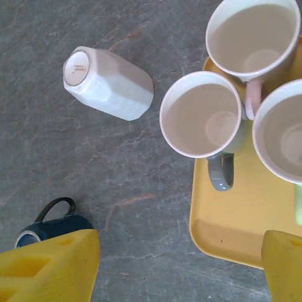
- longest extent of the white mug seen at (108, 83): 12.6 centimeters
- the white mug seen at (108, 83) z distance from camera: 30.0 centimeters
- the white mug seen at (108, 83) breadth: 7.4 centimeters
